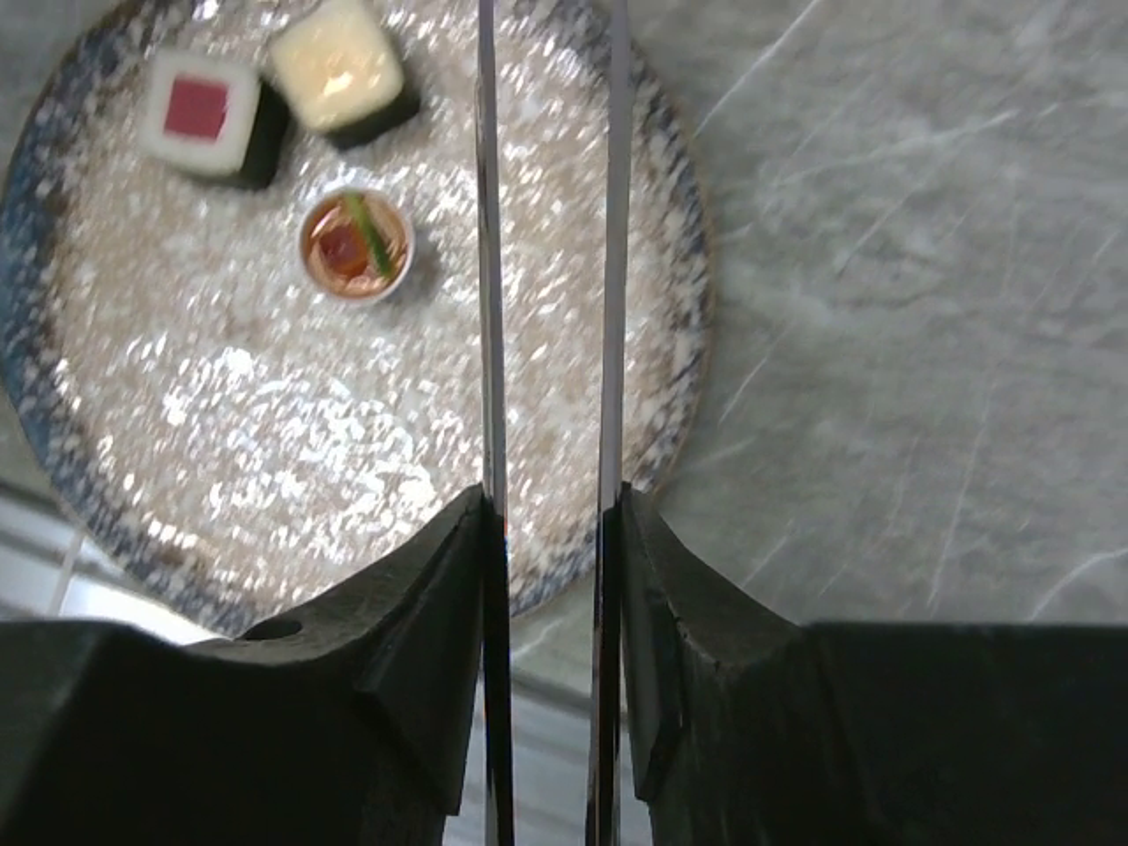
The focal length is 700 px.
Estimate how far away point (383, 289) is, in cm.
24.3
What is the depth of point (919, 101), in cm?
25.8
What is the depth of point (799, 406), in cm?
26.4
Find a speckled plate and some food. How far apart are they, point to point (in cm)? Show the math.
Speckled plate: at (249, 432), depth ≈ 27.0 cm
Food: at (342, 80), depth ≈ 24.1 cm
Offset across the image ≈ 13.2 cm
Depth offset = 27.0 − 24.1 = 2.9 cm
Total distance = √(offset across the image² + depth offset²) = √(13.2² + 2.9²) = 13.5 cm
